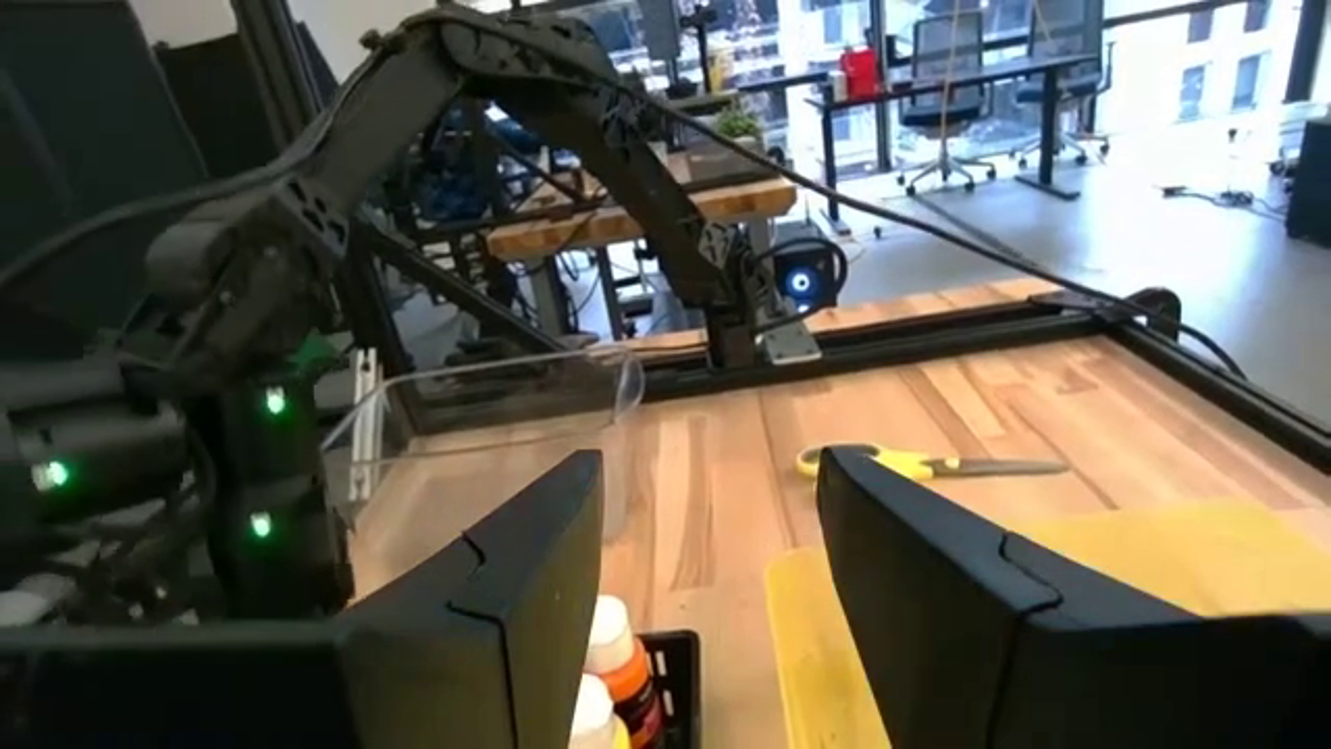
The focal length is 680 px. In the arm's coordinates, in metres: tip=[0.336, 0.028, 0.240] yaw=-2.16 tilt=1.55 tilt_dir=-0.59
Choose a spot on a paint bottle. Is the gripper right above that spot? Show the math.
Paint bottle: at (616, 654)
Spot straight below the gripper: below the picture
Offset right in the picture ≈ -0.065 m
Offset up in the picture ≈ 0.132 m
Picture right, in the arm's axes = (cos(yaw), sin(yaw)) = (cos(-2.16), sin(-2.16)) = (-0.556, -0.831)
Picture up, in the arm's axes = (-sin(yaw), cos(yaw)) = (0.831, -0.556)
Move = offset right · picture right + offset up · picture up = -0.065 · (-0.556, -0.831) + 0.132 · (0.831, -0.556) = (0.146, -0.019) m
New position = tip + move = (0.336, 0.028) + (0.146, -0.019) = (0.482, 0.009) m
Distance to move = √(0.146² + (-0.019)²) = 0.147 m
Lined up (within 0.02 m)? 0.147 ≥ 0.02, so no
